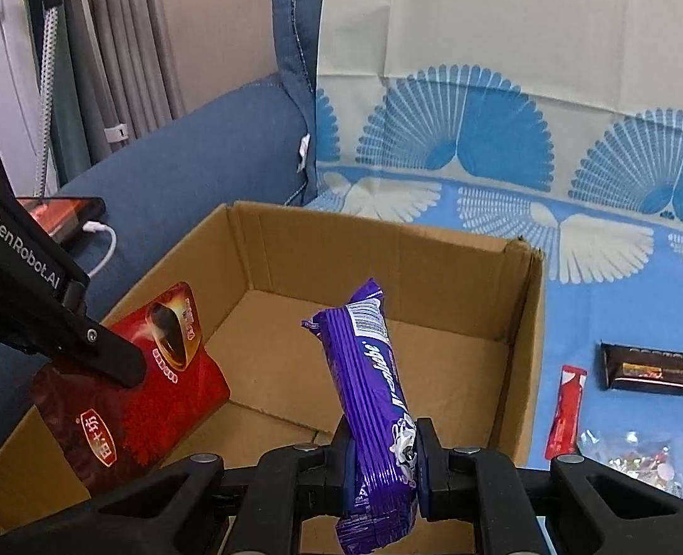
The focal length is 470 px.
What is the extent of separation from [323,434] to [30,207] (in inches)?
14.01

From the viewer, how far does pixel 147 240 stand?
40.6cm

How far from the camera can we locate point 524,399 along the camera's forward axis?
0.235 metres

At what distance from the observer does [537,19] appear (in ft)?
1.593

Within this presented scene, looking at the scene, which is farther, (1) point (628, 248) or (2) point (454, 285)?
(1) point (628, 248)

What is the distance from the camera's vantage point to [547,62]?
0.504m

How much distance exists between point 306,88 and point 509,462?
639 millimetres

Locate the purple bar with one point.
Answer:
(374, 393)

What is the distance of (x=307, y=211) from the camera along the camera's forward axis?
39.6cm

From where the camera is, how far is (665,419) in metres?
0.322

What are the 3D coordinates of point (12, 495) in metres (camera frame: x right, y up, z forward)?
(-0.214, -0.130, 0.219)

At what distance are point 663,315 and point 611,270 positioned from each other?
0.291 feet

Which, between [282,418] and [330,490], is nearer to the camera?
[330,490]

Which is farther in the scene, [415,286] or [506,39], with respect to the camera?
[506,39]

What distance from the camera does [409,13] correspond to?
54.7 cm

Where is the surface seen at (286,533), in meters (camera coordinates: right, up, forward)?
(-0.009, -0.038, 0.063)

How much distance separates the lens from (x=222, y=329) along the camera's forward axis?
434 millimetres

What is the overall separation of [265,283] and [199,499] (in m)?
0.393

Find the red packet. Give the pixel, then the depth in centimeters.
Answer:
(142, 387), 20.2 centimeters
